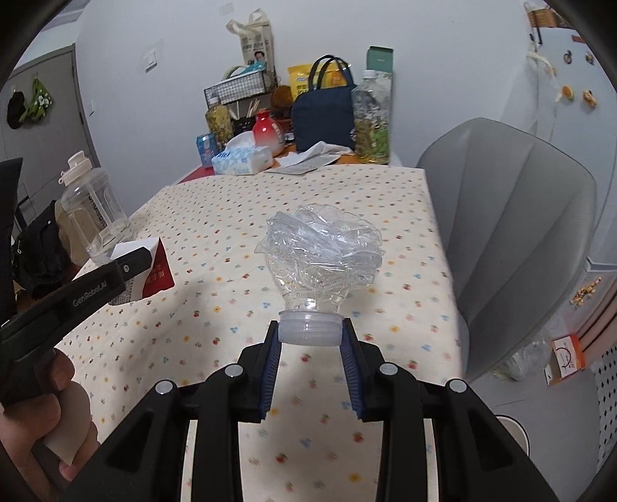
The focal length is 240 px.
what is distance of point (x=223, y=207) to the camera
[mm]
About 423 millimetres
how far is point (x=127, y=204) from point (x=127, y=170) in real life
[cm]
About 29.1 centimetres
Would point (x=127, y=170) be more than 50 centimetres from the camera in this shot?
Yes
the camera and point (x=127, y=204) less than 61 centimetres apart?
No
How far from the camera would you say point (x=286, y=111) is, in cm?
About 75.9 centimetres
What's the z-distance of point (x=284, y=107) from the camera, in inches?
About 29.4 inches
